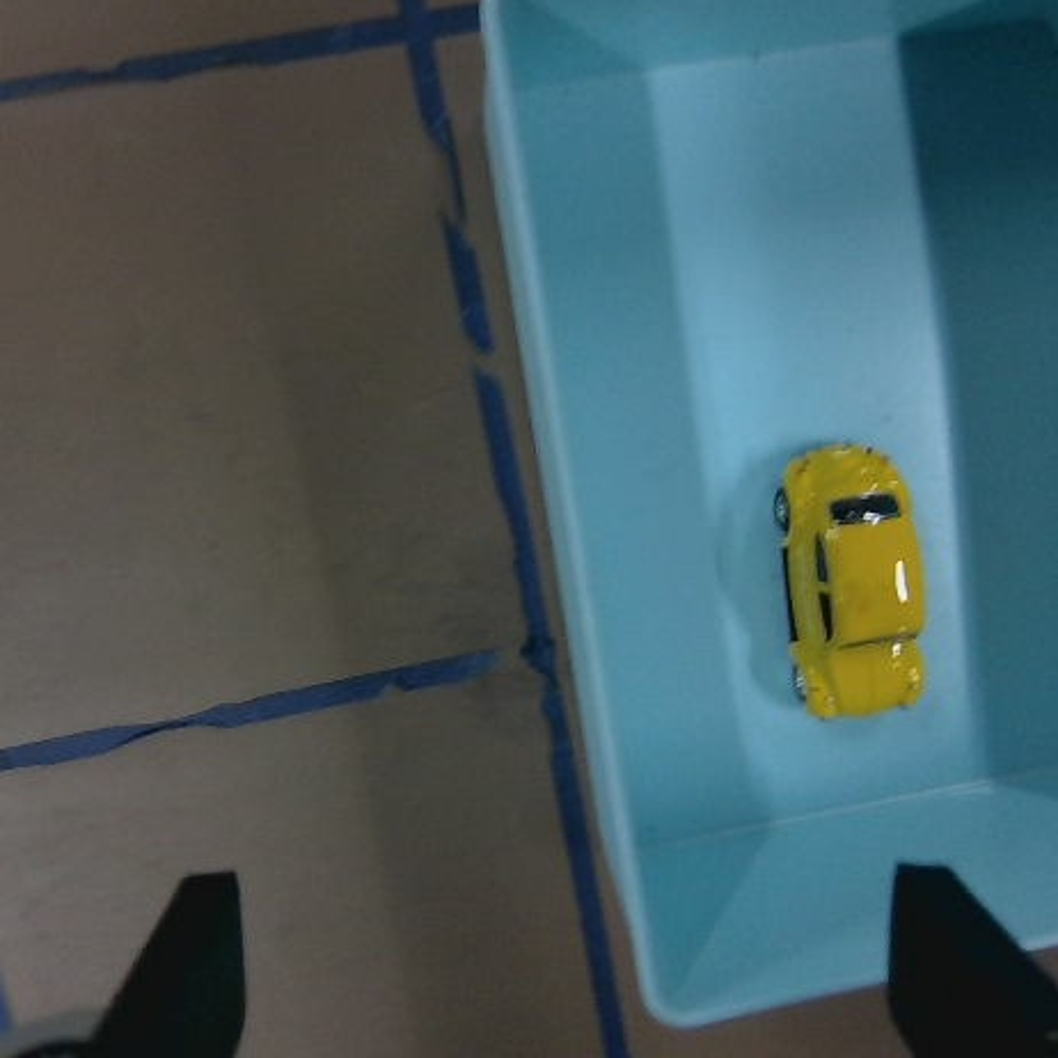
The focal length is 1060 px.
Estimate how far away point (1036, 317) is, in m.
0.416
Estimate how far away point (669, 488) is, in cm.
41.1
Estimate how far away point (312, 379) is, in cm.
39.6
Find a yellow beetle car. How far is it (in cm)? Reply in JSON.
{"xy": [846, 507], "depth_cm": 38.5}
